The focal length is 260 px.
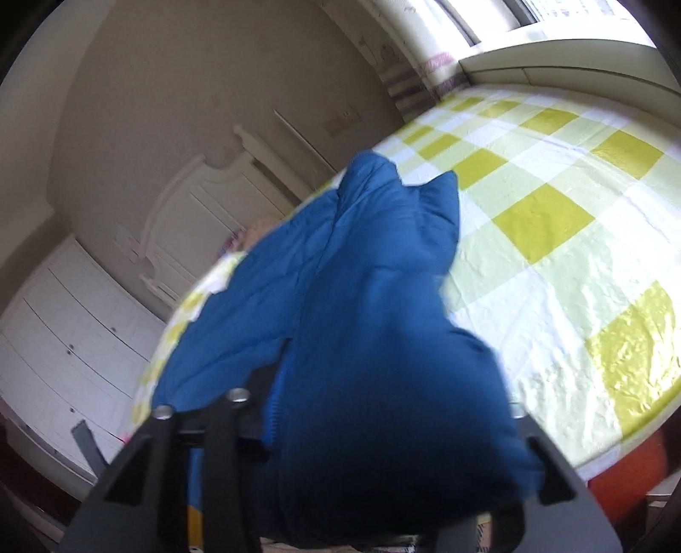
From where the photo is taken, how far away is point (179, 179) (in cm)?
124.1

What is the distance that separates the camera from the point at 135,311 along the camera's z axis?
1943 millimetres

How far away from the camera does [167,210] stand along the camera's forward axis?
1.36m

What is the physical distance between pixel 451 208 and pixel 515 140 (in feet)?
0.45

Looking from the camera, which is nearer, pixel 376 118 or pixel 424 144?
pixel 424 144

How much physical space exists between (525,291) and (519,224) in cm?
5.7

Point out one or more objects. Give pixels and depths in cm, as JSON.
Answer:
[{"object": "checked sheet", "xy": [553, 213], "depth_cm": 12.7}]

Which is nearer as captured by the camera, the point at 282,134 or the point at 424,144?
the point at 424,144

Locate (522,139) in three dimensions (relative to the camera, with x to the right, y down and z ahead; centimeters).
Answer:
(18.8, -14.6, 19.1)

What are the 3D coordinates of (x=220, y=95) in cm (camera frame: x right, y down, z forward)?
(-60.1, -93.8, 97.5)

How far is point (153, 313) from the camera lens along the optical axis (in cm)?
205.7

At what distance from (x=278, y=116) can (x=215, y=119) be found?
349 mm

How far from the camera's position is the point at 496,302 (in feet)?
0.42

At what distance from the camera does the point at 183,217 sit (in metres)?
1.39

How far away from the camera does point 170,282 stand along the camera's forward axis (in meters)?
1.73

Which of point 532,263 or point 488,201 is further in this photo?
point 488,201

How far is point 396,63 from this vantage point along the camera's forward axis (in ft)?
2.17

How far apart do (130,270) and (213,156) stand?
1.38 m
